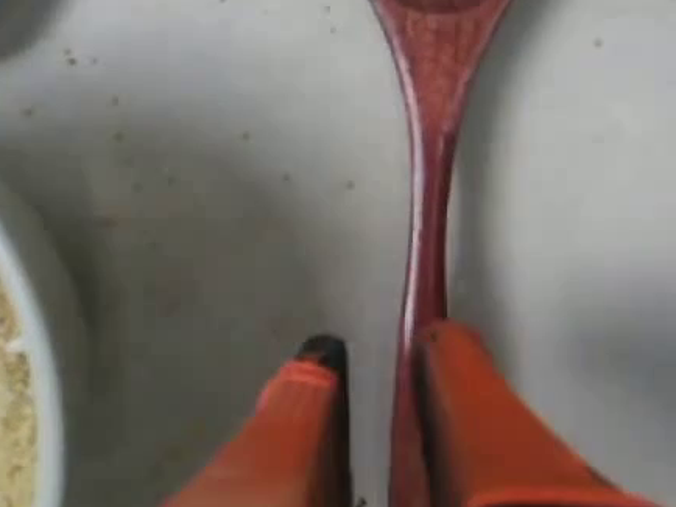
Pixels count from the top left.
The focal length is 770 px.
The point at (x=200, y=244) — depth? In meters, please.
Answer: 0.171 meters
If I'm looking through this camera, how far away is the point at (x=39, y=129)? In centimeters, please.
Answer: 17.4 centimeters
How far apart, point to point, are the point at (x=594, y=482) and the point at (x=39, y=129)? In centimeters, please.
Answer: 14.2 centimeters
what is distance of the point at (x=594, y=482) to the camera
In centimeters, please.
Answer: 7.8 centimeters
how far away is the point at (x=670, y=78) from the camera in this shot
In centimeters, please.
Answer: 14.9 centimeters
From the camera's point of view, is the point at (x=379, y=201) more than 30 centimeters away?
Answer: Nope
